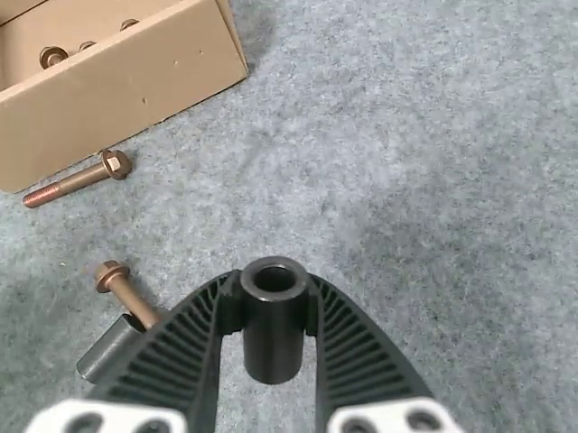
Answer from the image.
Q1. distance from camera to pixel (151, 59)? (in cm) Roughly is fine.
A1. 24 centimetres

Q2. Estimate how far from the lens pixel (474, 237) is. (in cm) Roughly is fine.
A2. 21 centimetres

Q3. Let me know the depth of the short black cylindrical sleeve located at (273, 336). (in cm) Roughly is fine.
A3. 11 centimetres

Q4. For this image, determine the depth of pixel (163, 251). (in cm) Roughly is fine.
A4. 24 centimetres

